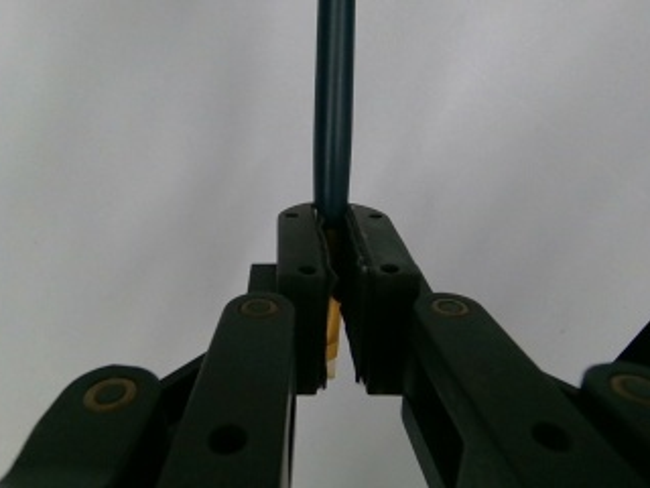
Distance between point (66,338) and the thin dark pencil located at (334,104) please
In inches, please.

about 6 in

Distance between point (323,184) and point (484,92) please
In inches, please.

about 4 in

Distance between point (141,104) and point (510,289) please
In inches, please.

about 6 in

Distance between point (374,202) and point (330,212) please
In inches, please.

about 3 in

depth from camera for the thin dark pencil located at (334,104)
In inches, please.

about 3 in

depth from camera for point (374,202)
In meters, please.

about 0.16 m

